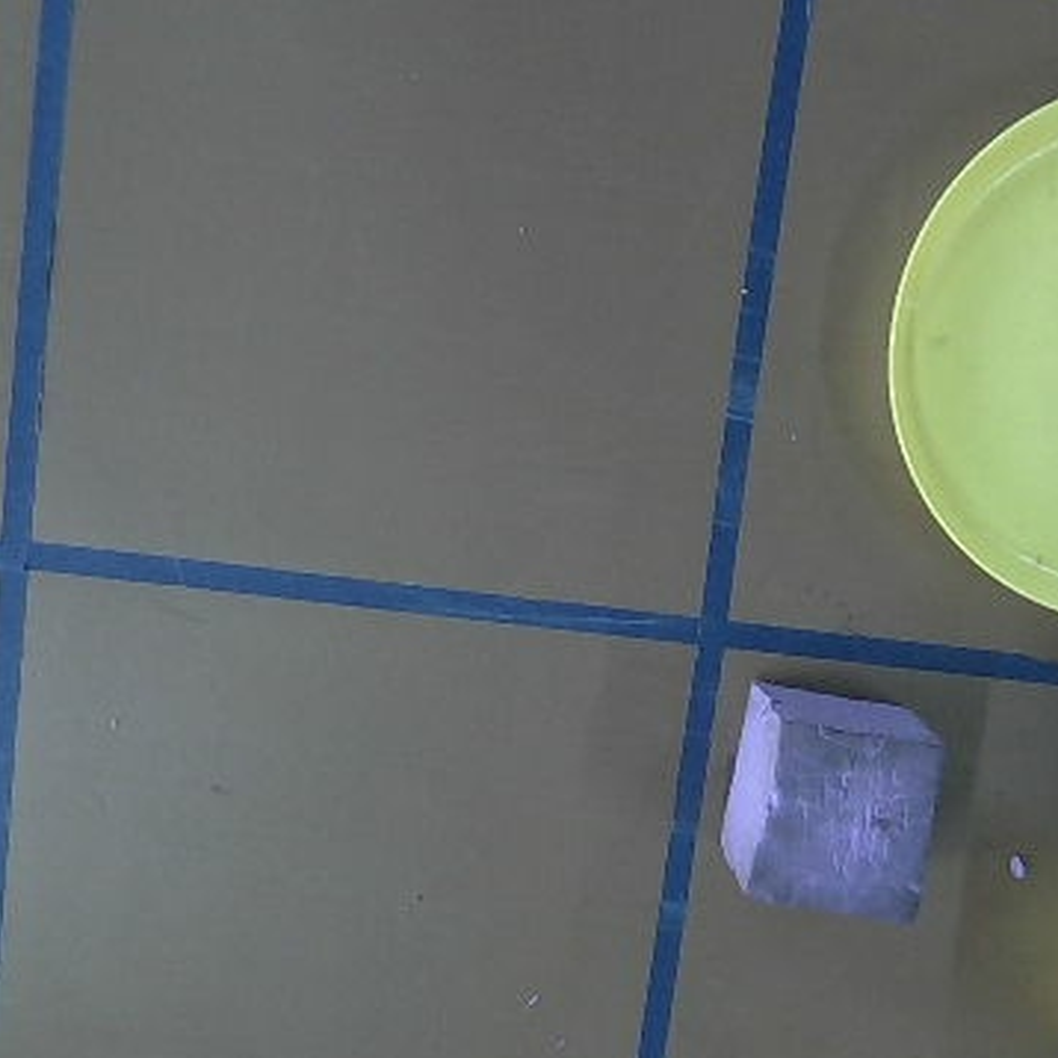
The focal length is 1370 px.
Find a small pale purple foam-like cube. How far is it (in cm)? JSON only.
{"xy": [837, 775], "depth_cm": 44.3}
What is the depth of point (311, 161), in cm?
46.0
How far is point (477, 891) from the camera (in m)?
0.500
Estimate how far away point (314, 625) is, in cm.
48.2
